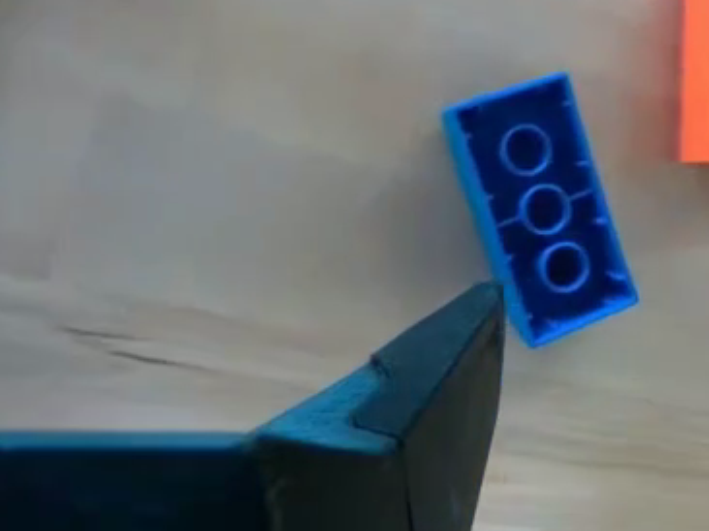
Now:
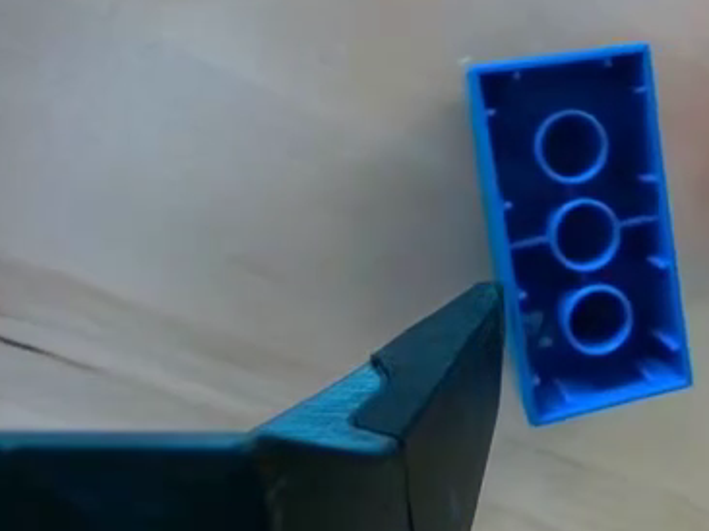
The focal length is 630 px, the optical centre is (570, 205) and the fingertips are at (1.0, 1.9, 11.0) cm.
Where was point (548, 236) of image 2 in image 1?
[520, 215]
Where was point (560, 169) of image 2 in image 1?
[521, 166]
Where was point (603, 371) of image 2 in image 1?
[574, 303]
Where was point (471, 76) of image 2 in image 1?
[448, 114]
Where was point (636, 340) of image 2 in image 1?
[594, 277]
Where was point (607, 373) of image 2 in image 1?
[577, 304]
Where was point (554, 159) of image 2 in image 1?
[516, 160]
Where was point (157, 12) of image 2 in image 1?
[214, 102]
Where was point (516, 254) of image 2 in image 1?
[500, 231]
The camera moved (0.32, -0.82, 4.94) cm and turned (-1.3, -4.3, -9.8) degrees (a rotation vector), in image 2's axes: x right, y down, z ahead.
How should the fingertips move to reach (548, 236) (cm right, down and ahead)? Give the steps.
In image 1: (520, 215)
Lens distortion: small
With the camera's turn undone = (520, 215) rotated by (1.3, 4.3, 9.8) degrees = (567, 196)
Disparity in y = 196 − 236 = -40 px
Pixels from centre = 196 − 205 = -9 px
Depth = (focal length × move down − pixels from centre × move ahead) / disparity = (630 × (-0.82) − (-9) × 4.94) / (-40) = (-516.6 − (-44.46)) / (-40) = -472.14 / (-40) = 11.8 cm
Right of the camera = (x − centre x) × depth / focal length = (548 − 570) × 11.8 / 630 = -0.4 cm
Down from the camera = (y − centre y) × depth / focal length = (236 − 205) × 11.8 / 630 = 0.6 cm
Offset = (right, down, depth) − fingertips = (-0.4, 0.6, 11.8) − (1.0, 1.9, 11.0) = (-1.4, -1.3, 0.8) cm
If I closed now, would that point be between the fingertips? maybe
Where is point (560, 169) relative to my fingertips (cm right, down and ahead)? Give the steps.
In image 1: (521, 166)
Lens distortion: small
With the camera's turn undone = (521, 166) rotated by (1.3, 4.3, 9.8) degrees = (577, 148)
Disparity in y = 148 − 169 = -21 px
Pixels from centre = 148 − 205 = -57 px
Depth = (focal length × move down − pixels from centre × move ahead) / disparity = (630 × (-0.82) − (-57) × 4.94) / (-21) = (-516.6 − (-281.58)) / (-21) = -235.02 / (-21) = 11.2 cm
Right of the camera = (x − centre x) × depth / focal length = (560 − 570) × 11.2 / 630 = -0.2 cm
Down from the camera = (y − centre y) × depth / focal length = (169 − 205) × 11.2 / 630 = -0.6 cm
Offset = (right, down, depth) − fingertips = (-0.2, -0.6, 11.2) − (1.0, 1.9, 11.0) = (-1.2, -2.5, 0.2) cm
If I closed now, would that point be between the fingertips? no
